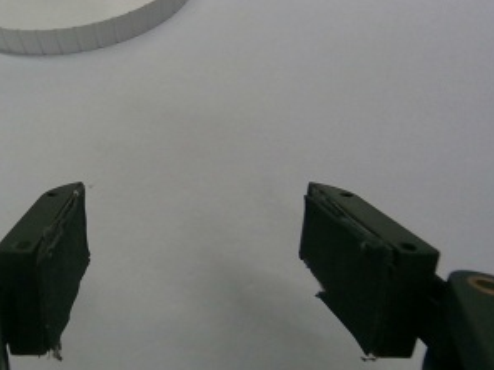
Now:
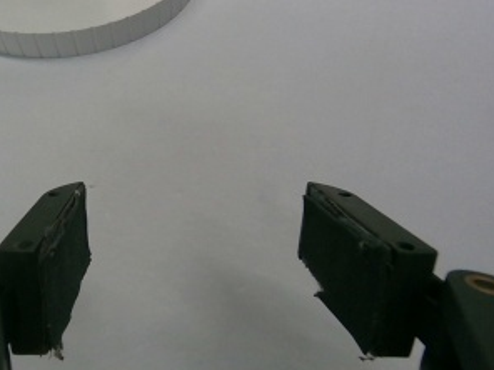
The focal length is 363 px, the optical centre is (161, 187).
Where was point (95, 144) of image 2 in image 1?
[100, 141]
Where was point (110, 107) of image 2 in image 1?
[115, 103]
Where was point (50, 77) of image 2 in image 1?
[53, 74]
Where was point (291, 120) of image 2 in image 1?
[298, 114]
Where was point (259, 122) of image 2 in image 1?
[265, 116]
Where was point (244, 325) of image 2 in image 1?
[254, 323]
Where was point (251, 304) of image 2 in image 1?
[260, 301]
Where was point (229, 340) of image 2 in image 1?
[239, 338]
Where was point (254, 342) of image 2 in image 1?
[264, 339]
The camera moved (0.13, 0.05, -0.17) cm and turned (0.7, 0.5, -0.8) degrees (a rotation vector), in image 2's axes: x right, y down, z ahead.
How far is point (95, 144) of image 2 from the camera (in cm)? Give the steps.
In image 1: (100, 141)
Lens distortion: small
With the camera's turn undone = (100, 141) rotated by (-0.7, -0.5, 0.8) degrees = (97, 145)
Disparity in x = 97 − 95 = 2 px, too small to triangulate
Depth ≈ 16.8 cm
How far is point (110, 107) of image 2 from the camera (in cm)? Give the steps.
In image 1: (115, 103)
Lens distortion: small
With the camera's turn undone = (115, 103) rotated by (-0.7, -0.5, 0.8) degrees = (113, 107)
Disparity in x = 113 − 110 = 3 px, too small to triangulate
Depth ≈ 17.9 cm
